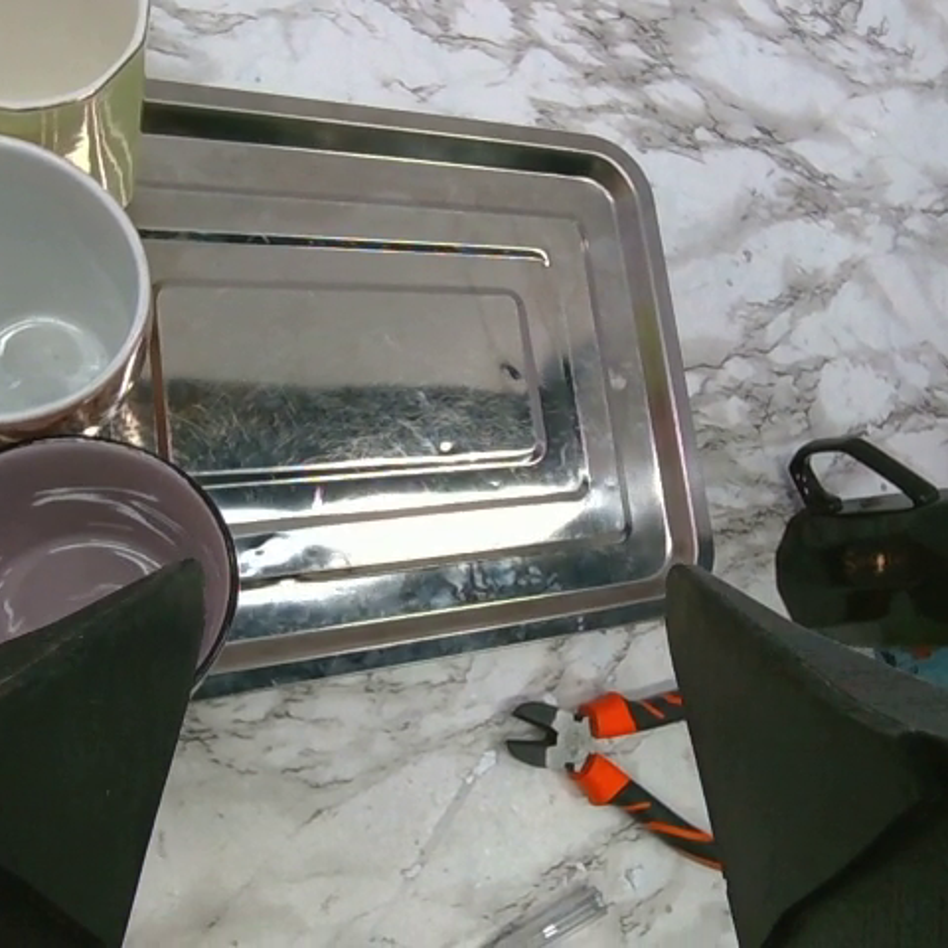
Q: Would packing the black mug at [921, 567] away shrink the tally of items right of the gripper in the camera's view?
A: yes
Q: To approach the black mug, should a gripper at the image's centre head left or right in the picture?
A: right
